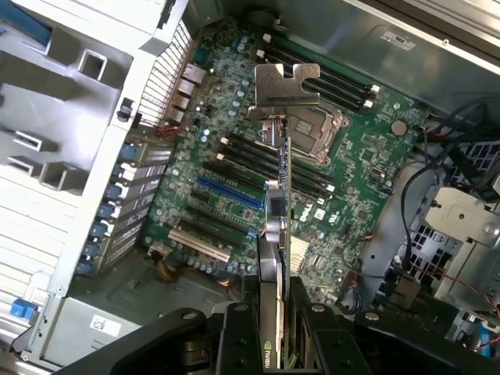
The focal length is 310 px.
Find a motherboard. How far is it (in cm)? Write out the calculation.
Position in the image: (353, 142)
Opposite edges: (178, 127), (378, 217)
Apparent span = sqrt((378 - 178)^2 + (217 - 127)^2) = 219 px
True span ≈ 28.9 cm
Distance = focal length * true span / apparent span = 310 * 28.9 / 219 = 40.9 cm
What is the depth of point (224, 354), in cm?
8.5
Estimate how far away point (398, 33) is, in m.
0.273
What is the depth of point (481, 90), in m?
0.298
